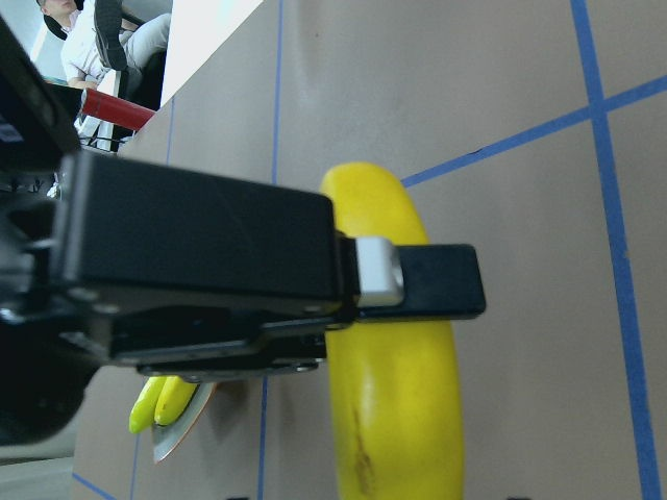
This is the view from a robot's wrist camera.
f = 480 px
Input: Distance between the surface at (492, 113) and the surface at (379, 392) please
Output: Around 322 millimeters
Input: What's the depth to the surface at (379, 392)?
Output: Around 131 millimeters
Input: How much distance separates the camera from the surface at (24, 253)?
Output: Around 110 millimeters
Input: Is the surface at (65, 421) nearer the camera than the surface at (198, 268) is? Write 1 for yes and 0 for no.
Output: 0
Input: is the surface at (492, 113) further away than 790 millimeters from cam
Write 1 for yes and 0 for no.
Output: 0
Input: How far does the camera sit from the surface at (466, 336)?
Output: Around 374 millimeters
